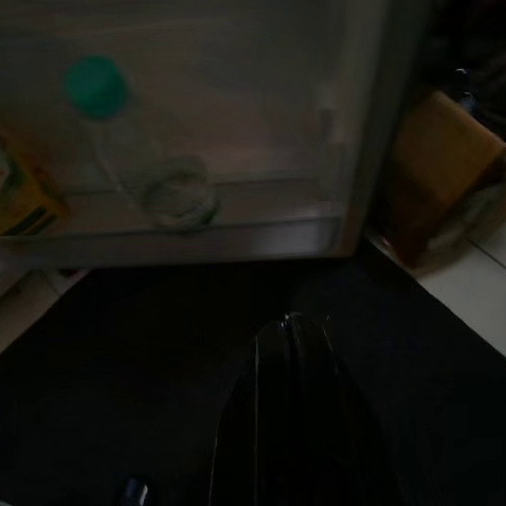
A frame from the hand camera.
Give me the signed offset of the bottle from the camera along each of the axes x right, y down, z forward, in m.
[-0.066, -0.066, 0.250]

